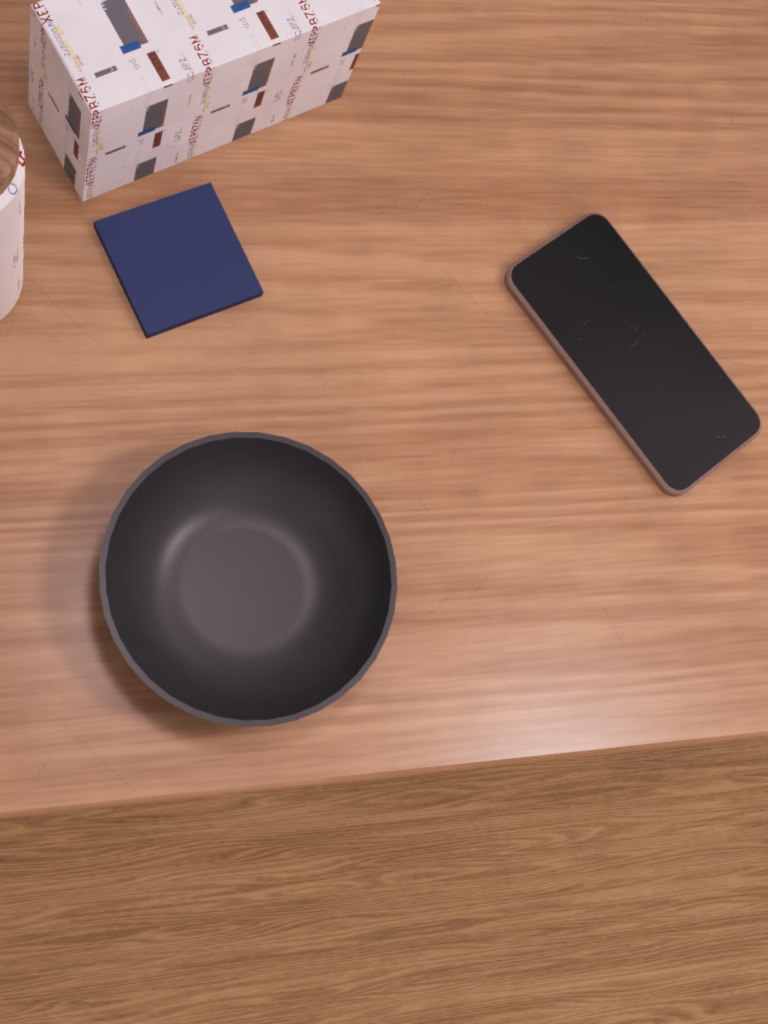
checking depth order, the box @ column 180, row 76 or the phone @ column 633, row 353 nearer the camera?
box
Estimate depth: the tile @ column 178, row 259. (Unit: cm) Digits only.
74.9
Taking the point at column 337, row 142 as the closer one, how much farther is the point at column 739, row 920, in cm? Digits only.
63.8
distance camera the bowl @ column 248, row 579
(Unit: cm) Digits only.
72.0
